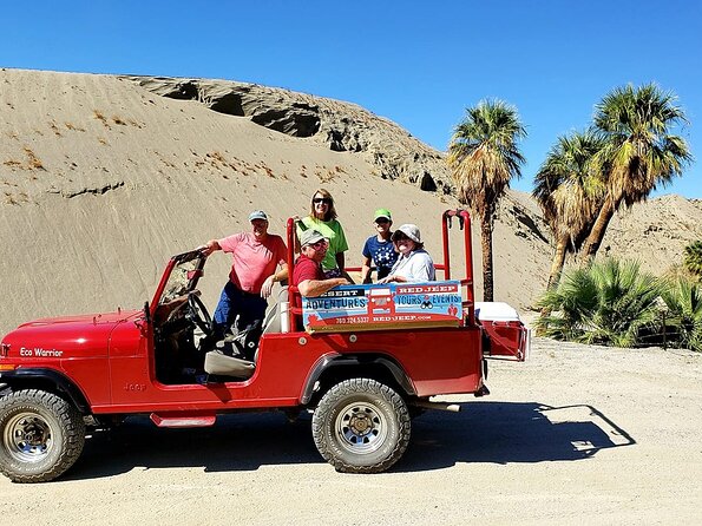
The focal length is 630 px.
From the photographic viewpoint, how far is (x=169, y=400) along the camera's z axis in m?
5.24

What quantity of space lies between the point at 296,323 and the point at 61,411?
2023 millimetres

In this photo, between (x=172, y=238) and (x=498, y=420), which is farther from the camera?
(x=172, y=238)

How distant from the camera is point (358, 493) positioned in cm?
482

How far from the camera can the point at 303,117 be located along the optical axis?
139ft

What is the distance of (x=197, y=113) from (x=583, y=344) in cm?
3123

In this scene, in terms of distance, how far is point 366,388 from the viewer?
5.21 meters

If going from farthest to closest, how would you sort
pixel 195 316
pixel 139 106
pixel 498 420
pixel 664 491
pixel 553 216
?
pixel 139 106 > pixel 553 216 > pixel 498 420 > pixel 195 316 > pixel 664 491

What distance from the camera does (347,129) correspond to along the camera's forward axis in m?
44.3

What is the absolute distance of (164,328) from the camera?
5.60 m

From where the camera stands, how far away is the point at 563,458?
18.4 ft

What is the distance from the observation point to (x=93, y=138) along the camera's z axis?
29.6m

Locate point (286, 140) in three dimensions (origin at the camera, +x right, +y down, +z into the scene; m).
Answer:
(-4.08, -7.68, 39.82)

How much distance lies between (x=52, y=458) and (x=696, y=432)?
19.6 ft

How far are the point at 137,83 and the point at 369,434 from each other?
39.0 m

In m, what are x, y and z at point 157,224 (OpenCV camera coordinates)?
(-7.95, -1.58, 26.07)

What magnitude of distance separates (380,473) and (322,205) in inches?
105

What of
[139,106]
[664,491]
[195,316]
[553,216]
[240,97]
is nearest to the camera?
[664,491]

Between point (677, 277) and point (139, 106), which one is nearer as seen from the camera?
point (677, 277)

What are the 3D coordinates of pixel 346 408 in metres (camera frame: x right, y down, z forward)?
(-0.04, 1.21, 5.23)

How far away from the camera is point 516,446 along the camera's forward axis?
600 cm

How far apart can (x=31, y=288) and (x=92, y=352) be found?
1711 cm

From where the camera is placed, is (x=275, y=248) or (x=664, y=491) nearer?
(x=664, y=491)
